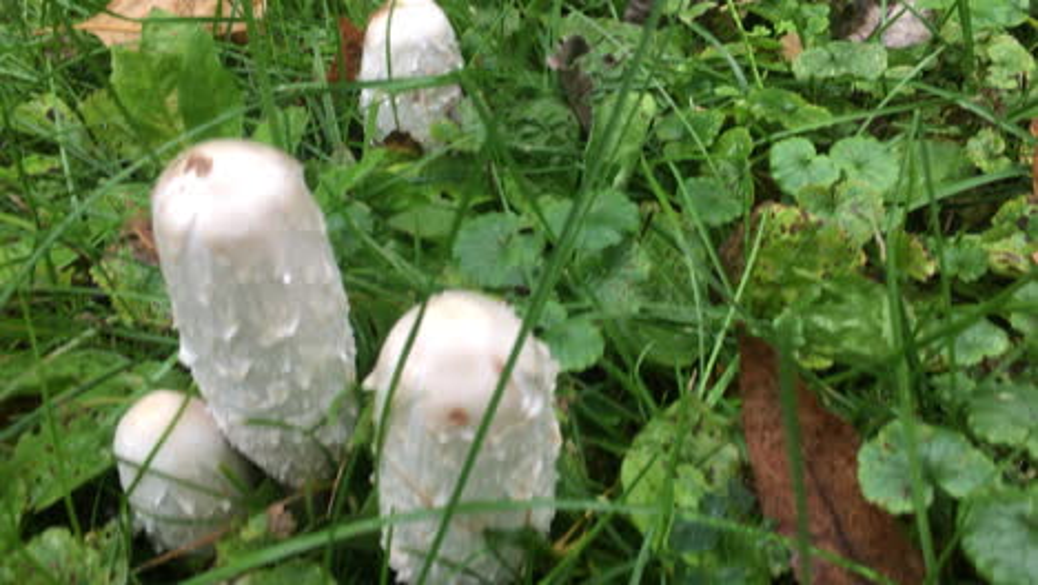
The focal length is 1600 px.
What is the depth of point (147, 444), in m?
0.41
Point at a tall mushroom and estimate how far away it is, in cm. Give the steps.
Location: (258, 304)
Edge pixels: (214, 140), (307, 477)
Span in pixels = √((307 − 214)² + (477 − 140)²) = 350 px
Real span ≈ 8.4 cm
Depth = focal length × real span ÷ span in pixels = 1600 × 8.4 ÷ 350 = 38.4 cm
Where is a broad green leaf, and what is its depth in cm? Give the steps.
Location: (697, 490)
Edge pixels: (659, 413), (737, 581)
Span in pixels = √((737 − 659)² + (581 − 413)²) = 185 px
Real span ≈ 4.9 cm
Depth = focal length × real span ÷ span in pixels = 1600 × 4.9 ÷ 185 = 42.4 cm
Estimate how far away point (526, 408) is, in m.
0.37
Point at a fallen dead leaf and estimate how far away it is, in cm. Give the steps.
Location: (347, 52)
Edge pixels: (342, 80), (351, 21)
Span in pixels = √((351 − 342)² + (80 − 21)²) = 60 px
Real span ≈ 2.3 cm
Depth = focal length × real span ÷ span in pixels = 1600 × 2.3 ÷ 60 = 61.3 cm
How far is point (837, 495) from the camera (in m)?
0.41
